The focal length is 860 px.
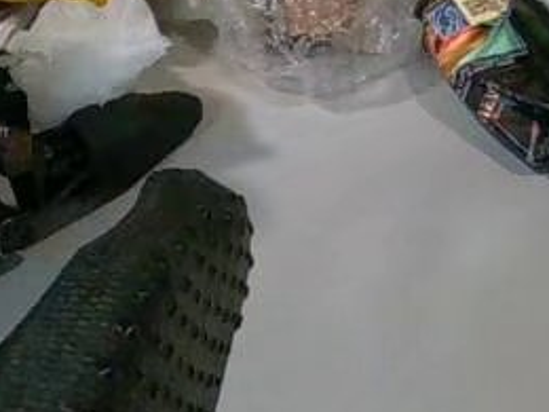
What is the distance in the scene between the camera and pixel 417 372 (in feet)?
0.762

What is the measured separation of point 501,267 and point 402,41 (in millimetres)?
106

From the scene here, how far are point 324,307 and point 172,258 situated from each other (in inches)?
6.90

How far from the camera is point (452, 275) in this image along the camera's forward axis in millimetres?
256

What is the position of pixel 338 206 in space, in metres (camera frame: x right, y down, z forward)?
(0.022, 0.000, 0.283)

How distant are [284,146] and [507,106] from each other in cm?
8.1

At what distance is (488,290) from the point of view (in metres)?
0.250

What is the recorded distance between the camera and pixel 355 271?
0.261 meters

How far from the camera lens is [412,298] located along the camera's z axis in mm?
251

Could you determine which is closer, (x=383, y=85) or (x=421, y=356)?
(x=421, y=356)

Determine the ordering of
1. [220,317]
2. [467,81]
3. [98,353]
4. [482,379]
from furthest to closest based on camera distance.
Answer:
[467,81]
[482,379]
[220,317]
[98,353]

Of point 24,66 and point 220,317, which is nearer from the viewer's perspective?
point 220,317

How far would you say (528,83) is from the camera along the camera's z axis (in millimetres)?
282

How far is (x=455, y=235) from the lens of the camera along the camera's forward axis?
26.8cm

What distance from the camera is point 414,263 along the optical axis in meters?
0.262

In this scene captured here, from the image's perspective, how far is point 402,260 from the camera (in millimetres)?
262

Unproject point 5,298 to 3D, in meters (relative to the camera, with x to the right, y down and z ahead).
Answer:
(-0.077, 0.027, 0.269)

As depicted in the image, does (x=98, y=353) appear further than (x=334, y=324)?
No

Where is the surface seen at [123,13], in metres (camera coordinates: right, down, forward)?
(-0.049, -0.064, 0.293)

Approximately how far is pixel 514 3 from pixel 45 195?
175 millimetres

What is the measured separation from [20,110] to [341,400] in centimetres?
12.6

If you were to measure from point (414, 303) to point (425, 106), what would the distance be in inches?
3.80

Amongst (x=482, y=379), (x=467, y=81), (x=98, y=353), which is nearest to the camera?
(x=98, y=353)
